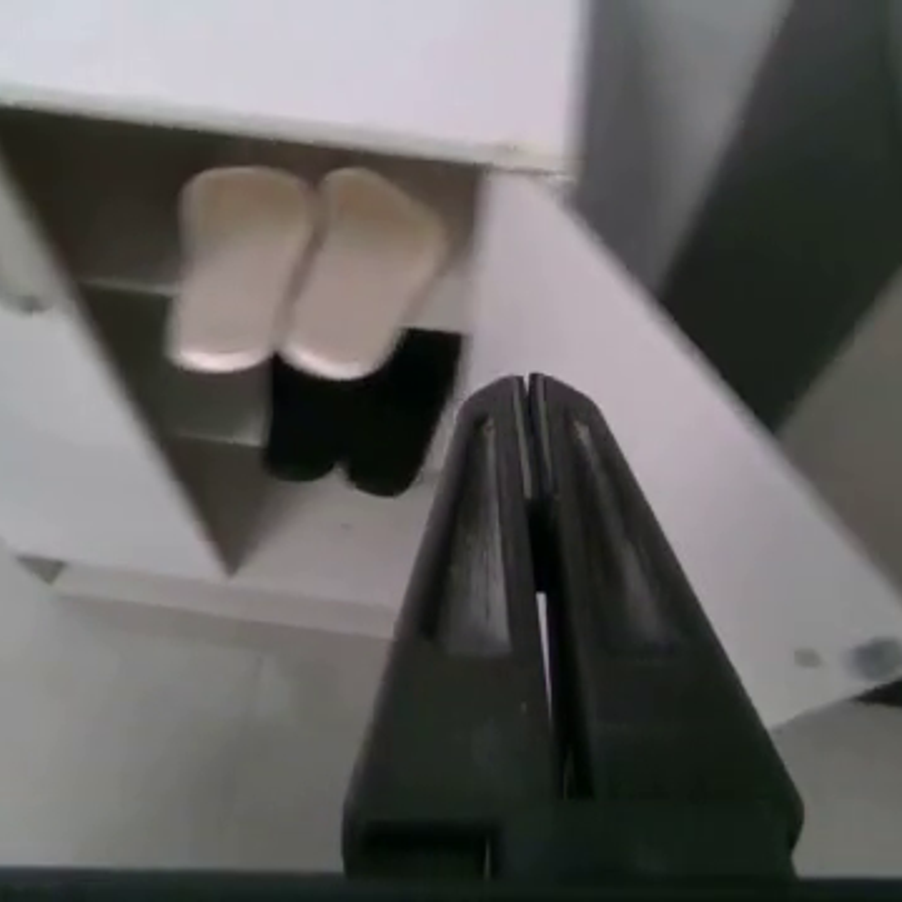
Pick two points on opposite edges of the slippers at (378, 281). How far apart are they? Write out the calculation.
True size ≈ 8.7 cm
Edges: (312, 265), (424, 293)
Size in the image = √((424 − 312)² + (293 − 265)²) = 115 px
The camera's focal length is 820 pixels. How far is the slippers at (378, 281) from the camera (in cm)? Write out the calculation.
Depth = focal length × true size ÷ size in the image = 820 × 8.7 ÷ 115 = 62.0 cm
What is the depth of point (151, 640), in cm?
113.1
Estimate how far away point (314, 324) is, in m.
0.607
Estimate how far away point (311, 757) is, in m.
1.079
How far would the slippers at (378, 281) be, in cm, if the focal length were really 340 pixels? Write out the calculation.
Depth = focal length × true size ÷ size in the image = 340 × 8.7 ÷ 115 = 25.7 cm
